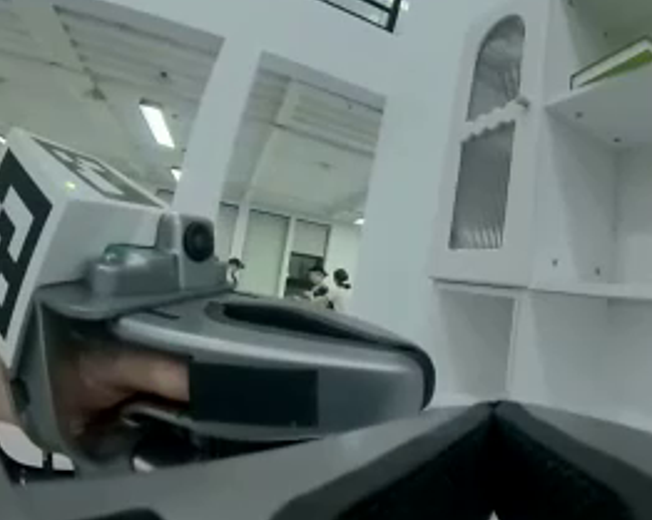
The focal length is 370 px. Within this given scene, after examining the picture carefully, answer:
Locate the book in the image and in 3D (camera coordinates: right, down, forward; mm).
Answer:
[620,58], at (385, -287, 362)

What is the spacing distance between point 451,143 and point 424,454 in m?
0.82

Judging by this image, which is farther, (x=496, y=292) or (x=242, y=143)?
(x=242, y=143)

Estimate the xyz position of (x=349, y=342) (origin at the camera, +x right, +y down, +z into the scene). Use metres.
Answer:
(0.007, 0.028, 0.133)

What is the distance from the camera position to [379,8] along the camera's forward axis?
237.9 centimetres

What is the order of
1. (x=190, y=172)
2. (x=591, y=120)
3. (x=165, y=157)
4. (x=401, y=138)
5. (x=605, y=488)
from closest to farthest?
(x=605, y=488) < (x=591, y=120) < (x=401, y=138) < (x=190, y=172) < (x=165, y=157)

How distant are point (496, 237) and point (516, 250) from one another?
0.220 feet

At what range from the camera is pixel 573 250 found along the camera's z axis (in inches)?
21.66

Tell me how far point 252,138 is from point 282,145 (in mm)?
291

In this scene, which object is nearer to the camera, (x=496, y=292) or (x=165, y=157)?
(x=496, y=292)

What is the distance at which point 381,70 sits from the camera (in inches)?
86.95

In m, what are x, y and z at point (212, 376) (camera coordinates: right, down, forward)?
(-0.035, 0.034, 0.118)

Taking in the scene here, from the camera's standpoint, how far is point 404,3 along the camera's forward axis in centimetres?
235.6

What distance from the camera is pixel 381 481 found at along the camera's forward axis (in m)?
0.07

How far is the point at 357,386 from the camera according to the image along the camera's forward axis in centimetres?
11.7

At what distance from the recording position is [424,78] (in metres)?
1.69

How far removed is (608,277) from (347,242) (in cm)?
403.4

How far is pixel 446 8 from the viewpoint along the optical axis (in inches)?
63.27
